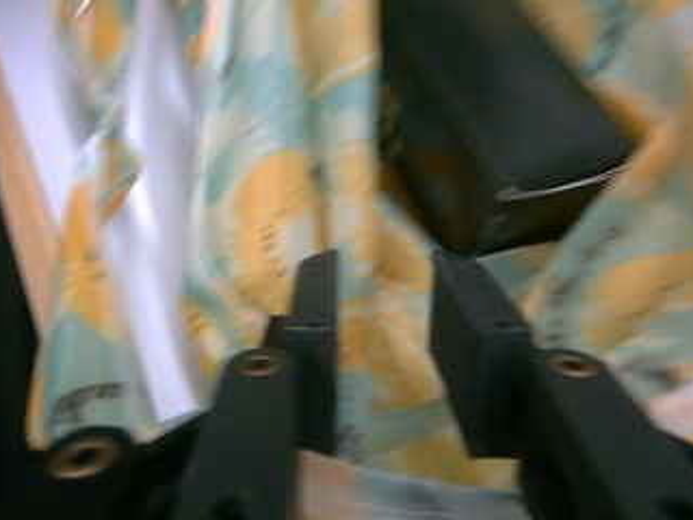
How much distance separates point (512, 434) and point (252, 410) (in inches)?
1.74

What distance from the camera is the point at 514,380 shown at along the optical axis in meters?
0.075

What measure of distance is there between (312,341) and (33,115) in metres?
0.176

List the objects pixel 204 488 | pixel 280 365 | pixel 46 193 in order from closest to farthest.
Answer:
pixel 204 488 < pixel 280 365 < pixel 46 193

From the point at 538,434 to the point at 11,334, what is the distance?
9.47 inches

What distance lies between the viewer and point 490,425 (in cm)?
7.7

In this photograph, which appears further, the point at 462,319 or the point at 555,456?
the point at 462,319

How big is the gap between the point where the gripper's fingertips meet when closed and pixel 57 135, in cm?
15.1

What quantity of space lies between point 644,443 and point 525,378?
2.0 cm

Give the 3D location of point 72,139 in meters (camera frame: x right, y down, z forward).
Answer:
(-0.106, -0.047, 0.181)

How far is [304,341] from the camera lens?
76 mm

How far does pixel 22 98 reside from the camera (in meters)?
0.188

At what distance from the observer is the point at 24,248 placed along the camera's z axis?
16.8 centimetres

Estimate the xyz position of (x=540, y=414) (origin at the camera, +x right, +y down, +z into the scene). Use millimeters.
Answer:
(27, 22, 66)

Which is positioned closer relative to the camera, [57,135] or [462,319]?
[462,319]

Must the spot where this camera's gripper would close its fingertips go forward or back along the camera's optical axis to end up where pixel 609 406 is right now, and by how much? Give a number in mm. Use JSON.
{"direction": "back", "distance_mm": 52}

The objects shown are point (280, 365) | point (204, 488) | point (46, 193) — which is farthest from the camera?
point (46, 193)

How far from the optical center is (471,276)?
0.093 meters

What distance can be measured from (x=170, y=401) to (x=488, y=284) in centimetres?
9.3

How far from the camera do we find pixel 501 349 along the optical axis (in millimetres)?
74

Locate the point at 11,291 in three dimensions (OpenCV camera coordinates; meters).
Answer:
(-0.164, 0.015, 0.227)

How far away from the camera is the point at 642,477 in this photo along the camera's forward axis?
1.95 inches

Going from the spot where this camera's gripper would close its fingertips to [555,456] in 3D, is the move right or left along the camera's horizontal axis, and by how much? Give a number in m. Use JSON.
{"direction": "right", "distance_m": 0.019}

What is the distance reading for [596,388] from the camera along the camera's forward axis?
0.064 meters

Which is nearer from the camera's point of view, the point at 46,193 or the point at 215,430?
the point at 215,430

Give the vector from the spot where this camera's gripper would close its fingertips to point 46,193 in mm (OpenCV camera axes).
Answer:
(-118, -33, 58)
